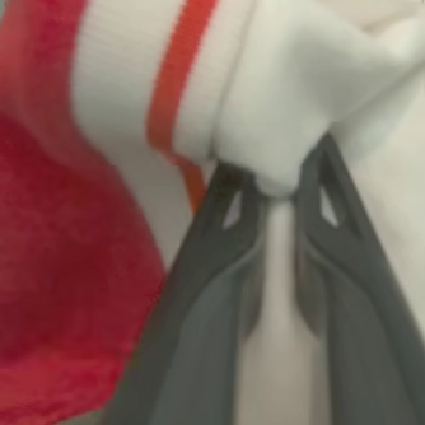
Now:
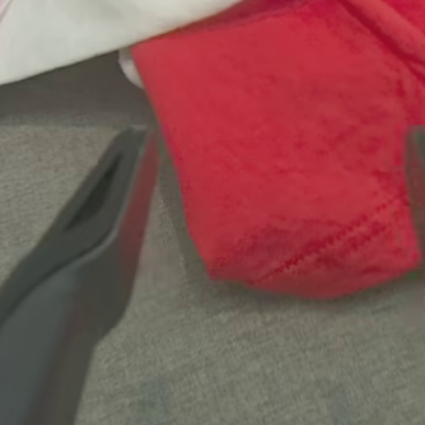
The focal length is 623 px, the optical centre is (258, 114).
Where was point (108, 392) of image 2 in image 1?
out of view
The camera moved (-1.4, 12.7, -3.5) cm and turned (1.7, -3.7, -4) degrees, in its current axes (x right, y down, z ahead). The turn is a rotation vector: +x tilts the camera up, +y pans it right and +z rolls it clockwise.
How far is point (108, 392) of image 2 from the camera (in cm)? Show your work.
Match in image 1: out of view, so can't triangulate
Estimated depth ≈ 15.9 cm
